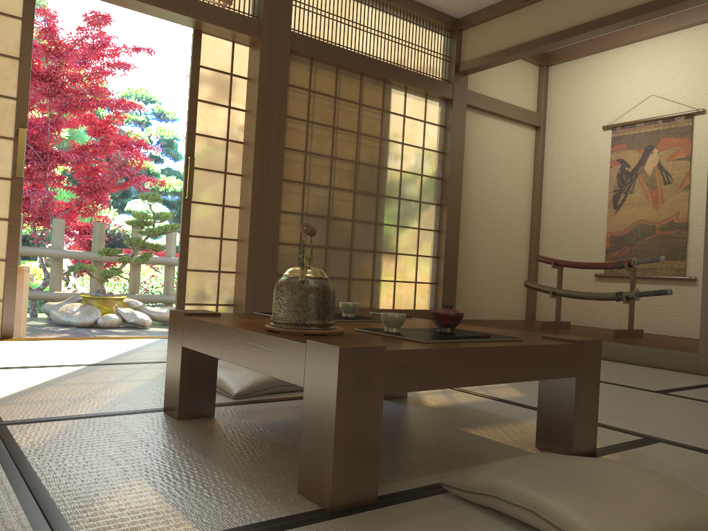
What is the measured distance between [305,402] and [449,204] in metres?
4.61

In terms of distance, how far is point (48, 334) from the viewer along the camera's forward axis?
4860mm

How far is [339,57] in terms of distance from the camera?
197 inches

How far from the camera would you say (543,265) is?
6579 mm

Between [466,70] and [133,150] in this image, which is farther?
[133,150]

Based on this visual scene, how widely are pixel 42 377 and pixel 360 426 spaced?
5.96 ft

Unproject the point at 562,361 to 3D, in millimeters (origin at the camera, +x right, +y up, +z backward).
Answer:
(603, -277, -1773)

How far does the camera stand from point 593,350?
187 centimetres

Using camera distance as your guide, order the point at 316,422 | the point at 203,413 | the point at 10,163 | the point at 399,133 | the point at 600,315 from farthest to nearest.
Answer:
the point at 600,315 > the point at 399,133 > the point at 10,163 > the point at 203,413 > the point at 316,422

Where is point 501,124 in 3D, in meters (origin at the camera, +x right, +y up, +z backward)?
(1.52, 1.46, -6.33)

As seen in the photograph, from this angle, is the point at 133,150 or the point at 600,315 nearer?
the point at 600,315

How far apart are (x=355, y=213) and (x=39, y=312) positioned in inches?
260

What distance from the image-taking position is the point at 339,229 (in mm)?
5158

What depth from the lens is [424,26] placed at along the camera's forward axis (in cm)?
568

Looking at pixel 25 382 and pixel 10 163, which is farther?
pixel 10 163

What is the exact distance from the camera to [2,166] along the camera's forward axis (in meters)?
3.76

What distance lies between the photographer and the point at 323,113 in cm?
504

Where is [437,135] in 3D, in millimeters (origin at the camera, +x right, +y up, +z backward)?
(790, 1236, -5814)

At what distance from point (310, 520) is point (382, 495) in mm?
230

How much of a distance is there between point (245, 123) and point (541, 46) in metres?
2.51

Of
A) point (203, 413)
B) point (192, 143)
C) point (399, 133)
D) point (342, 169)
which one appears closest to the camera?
point (203, 413)

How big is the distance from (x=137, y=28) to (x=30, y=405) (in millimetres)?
9666

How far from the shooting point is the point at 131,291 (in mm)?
6781
